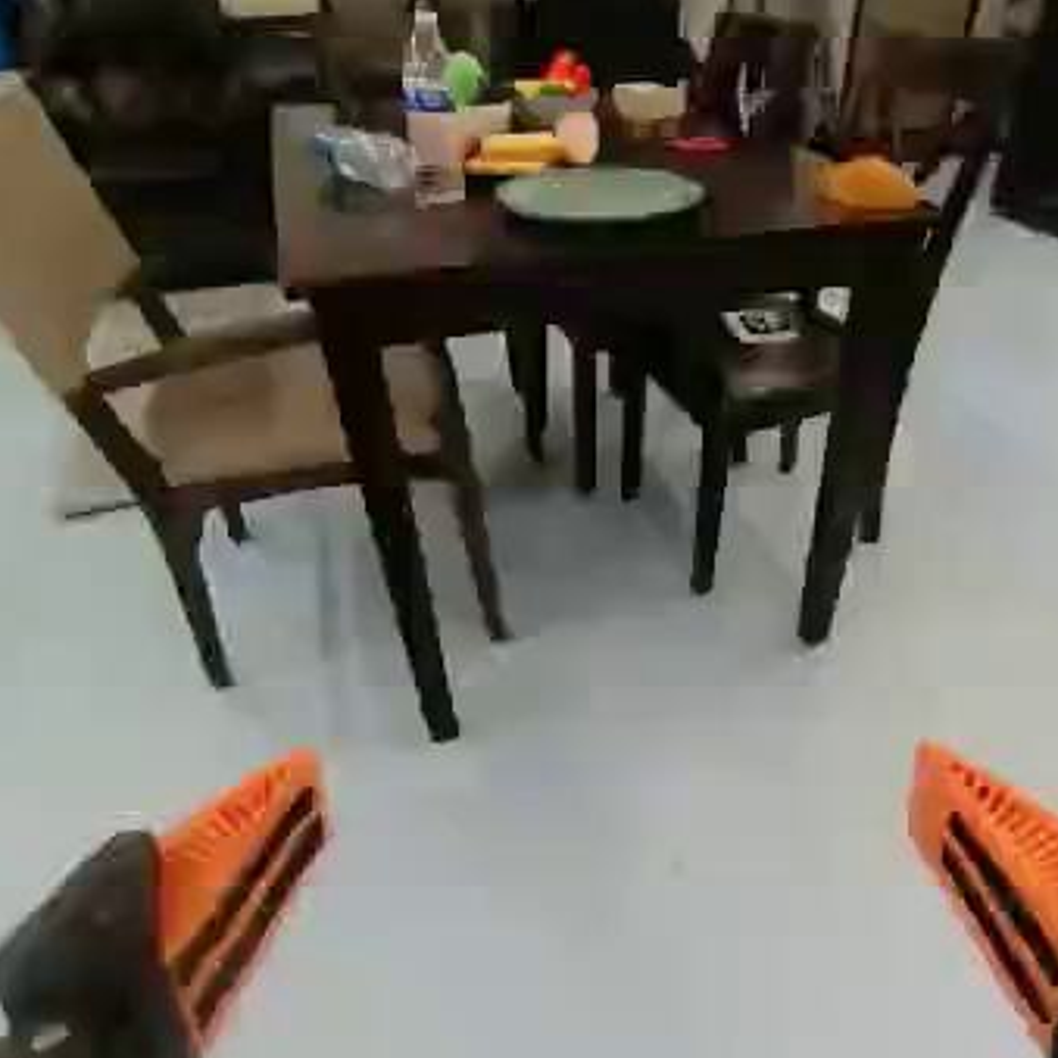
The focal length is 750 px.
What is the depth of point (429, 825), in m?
1.041
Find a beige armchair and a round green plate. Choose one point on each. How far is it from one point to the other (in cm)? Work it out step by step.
Beige armchair: at (238, 422), depth: about 109.7 cm
Round green plate: at (560, 204), depth: about 85.7 cm
Difference in the image plane: about 52.8 cm
Depth difference = 109.7 - 85.7 = 24.0 cm
Straight-line distance = sqrt(difference in the image plane^2 + depth difference^2) = sqrt(52.8^2 + 24.0^2) = 58.0 cm
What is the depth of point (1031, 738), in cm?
118.3
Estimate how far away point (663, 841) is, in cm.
102.7
